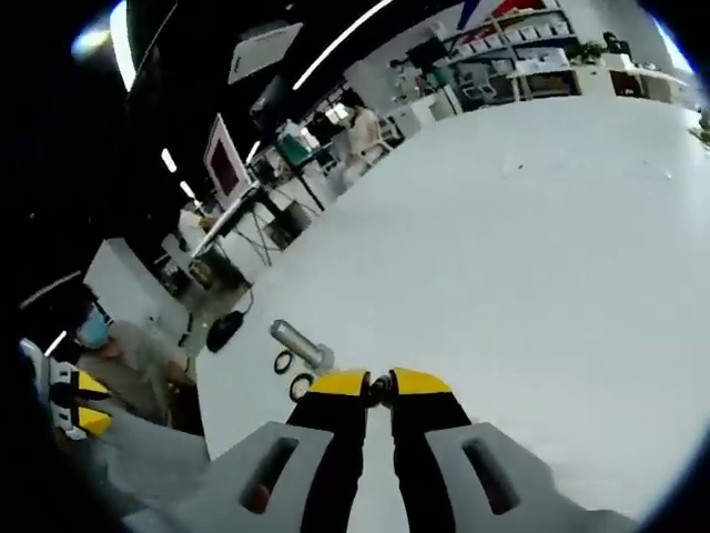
the spot at pixel (325, 384) or the spot at pixel (315, 198) nearer camera ... the spot at pixel (325, 384)
depth to the spot at pixel (340, 193) ... 207.2 cm
more distant: the spot at pixel (563, 322) or the spot at pixel (426, 308) ... the spot at pixel (426, 308)
camera range to the spot at pixel (322, 230) ... 51.9 cm
